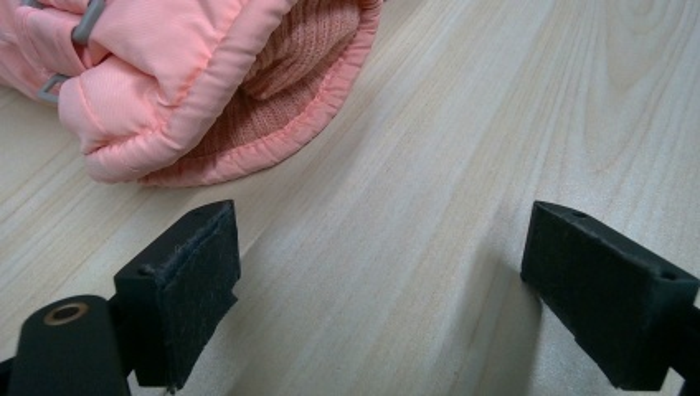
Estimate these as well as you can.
Depth estimate for point (x=198, y=332), please. (Unit: inches) Reply in plain English.
Maybe 2.8 in.

Which of the two, point (x=458, y=297) or point (x=613, y=350), is further from the camera? Reply in plain English.
The more distant is point (x=458, y=297).

What's the depth of point (x=256, y=157) in this frame in inches? Reply in plain English.
It's 4.5 in away.

Guess how far point (x=578, y=167) is from the lens. (Unit: inches) Reply in plain English.
Roughly 4.7 in from the viewpoint.

Point (x=258, y=216) — depth in inches? Reply in plain English.
Somewhere near 4.3 in.

Tell me if point (x=385, y=233) is nearer to the camera than 9 in. Return a boolean.
True

